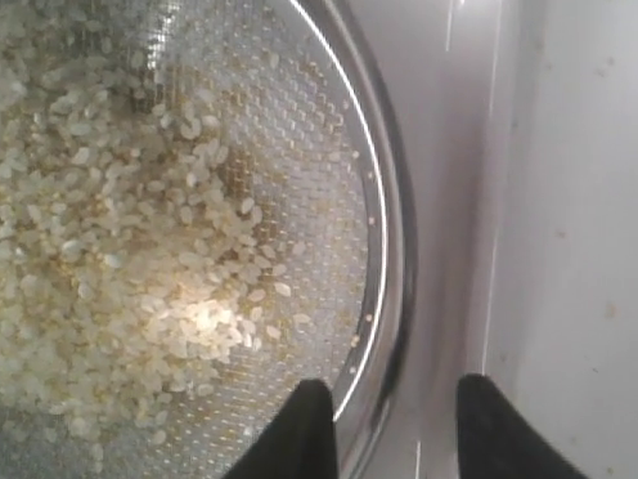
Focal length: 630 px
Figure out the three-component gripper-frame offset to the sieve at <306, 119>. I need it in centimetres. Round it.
The sieve at <306, 119> is 2 cm left, 5 cm up and 8 cm forward.
